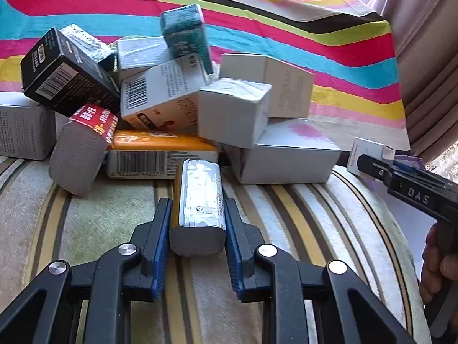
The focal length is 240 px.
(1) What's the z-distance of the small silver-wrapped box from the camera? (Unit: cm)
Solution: 10.7 cm.
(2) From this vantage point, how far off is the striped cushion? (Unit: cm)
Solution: It's roughly 9.3 cm from the lens.
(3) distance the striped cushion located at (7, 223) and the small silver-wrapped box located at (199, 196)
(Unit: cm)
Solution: Roughly 10.6 cm in a straight line.
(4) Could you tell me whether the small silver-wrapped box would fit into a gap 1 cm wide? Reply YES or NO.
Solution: NO
